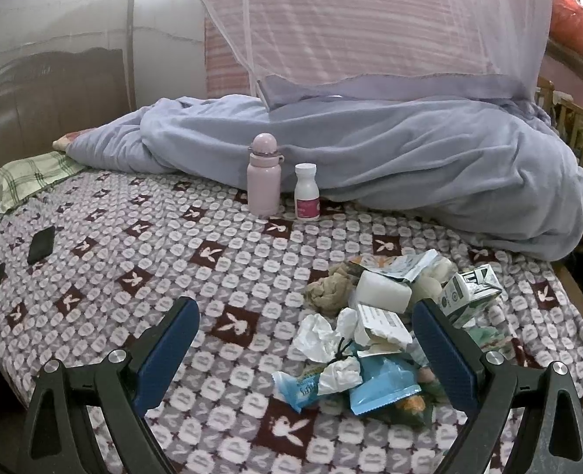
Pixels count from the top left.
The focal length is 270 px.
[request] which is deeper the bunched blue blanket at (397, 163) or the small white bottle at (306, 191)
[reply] The small white bottle
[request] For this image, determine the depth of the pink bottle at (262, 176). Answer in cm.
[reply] 51.1 centimeters
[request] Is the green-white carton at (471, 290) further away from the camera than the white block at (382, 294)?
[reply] No
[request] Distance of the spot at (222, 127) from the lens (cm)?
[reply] 59.7 centimeters
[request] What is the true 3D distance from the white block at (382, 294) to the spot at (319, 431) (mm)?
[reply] 159 millimeters
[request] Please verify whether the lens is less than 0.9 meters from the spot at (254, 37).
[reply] Yes
